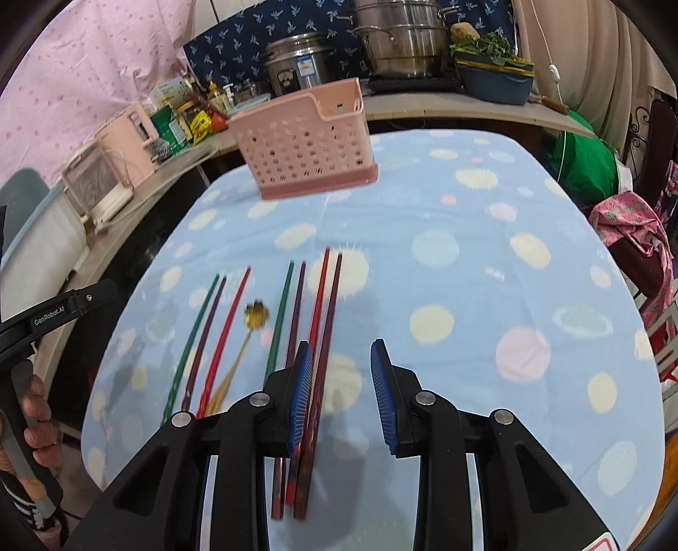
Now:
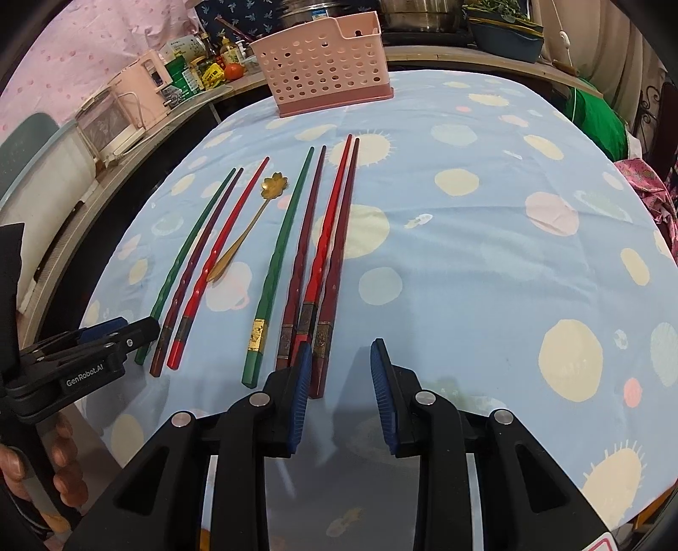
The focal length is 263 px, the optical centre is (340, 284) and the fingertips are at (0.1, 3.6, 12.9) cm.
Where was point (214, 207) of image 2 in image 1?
[202, 323]
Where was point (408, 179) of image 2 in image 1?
[383, 322]
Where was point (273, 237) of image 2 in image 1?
[259, 381]
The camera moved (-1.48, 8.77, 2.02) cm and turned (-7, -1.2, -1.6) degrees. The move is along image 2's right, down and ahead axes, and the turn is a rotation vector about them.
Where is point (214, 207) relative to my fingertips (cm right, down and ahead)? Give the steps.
Same point in image 1: (202, 323)
Lens distortion: too large to triangulate
Depth: about 24.5 cm
Right of the camera: about -13.3 cm
Down from the camera: about -8.2 cm
Offset = (right, down, depth) - fingertips = (-13.3, -8.2, 24.5) - (0.1, 3.6, 12.9) = (-13.4, -11.8, 11.6) cm
Between the fingers? no
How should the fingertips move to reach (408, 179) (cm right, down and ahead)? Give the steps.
Same point in image 1: (383, 322)
Lens distortion: too large to triangulate
Depth: about 18.9 cm
Right of the camera: about 5.3 cm
Down from the camera: about -8.2 cm
Offset = (right, down, depth) - fingertips = (5.3, -8.2, 18.9) - (0.1, 3.6, 12.9) = (5.2, -11.8, 6.0) cm
Between the fingers? no
